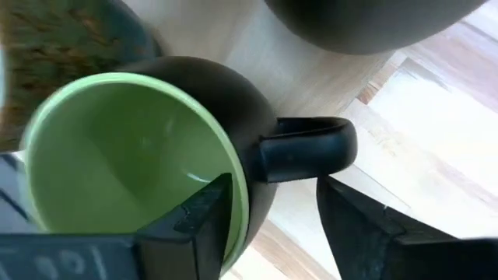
Operator: If I'm looking into the lens and want the green mug moved next to the handle, do I move it to my right or left?
Robot: Left
Operator: If this image were spun half a turn, would the gripper appear right of the green mug?
Robot: No
